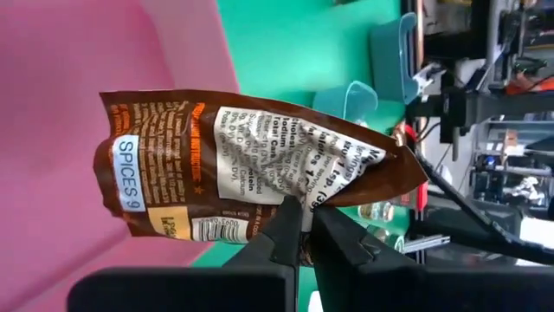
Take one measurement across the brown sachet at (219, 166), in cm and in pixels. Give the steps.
Physical span ≈ 12.6 cm
Edges: (94, 159), (426, 179)
Span in the image = √((426 − 94)² + (179 − 159)²) = 333 px
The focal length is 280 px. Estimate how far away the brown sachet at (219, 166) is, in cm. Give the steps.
Distance = focal length × physical span ÷ span in the image = 280 × 12.6 ÷ 333 = 10.6 cm
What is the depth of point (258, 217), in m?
0.11
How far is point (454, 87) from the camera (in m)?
0.64
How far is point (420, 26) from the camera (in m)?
0.70
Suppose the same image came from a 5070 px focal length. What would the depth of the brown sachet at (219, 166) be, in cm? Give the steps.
Distance = focal length × physical span ÷ span in the image = 5070 × 12.6 ÷ 333 = 191.8 cm
